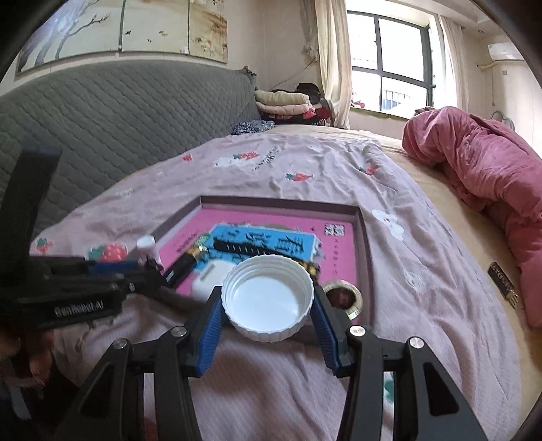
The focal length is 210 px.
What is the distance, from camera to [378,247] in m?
0.281

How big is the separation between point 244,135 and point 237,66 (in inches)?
52.47

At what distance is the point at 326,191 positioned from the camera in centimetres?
46.0

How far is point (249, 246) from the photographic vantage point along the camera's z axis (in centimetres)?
25.0

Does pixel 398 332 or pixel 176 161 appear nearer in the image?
pixel 398 332

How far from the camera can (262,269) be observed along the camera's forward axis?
13.4 cm

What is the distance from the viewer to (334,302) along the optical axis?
0.181m

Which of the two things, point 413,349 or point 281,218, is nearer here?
point 413,349

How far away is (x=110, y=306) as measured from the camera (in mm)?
91

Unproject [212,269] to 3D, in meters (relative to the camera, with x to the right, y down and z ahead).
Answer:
(-0.065, 0.036, 0.230)

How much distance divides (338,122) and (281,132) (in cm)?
136.2

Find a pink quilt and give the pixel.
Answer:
(481, 190)

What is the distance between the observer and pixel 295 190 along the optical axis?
0.464m

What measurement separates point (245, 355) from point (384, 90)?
3848 mm

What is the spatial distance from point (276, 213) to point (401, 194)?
0.993 ft

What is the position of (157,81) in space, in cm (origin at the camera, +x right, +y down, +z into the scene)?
(-54.1, -75.3, 68.2)

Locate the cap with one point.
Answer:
(267, 298)

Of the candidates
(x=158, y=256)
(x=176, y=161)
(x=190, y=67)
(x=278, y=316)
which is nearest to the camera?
(x=278, y=316)

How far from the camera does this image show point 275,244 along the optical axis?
0.975 ft
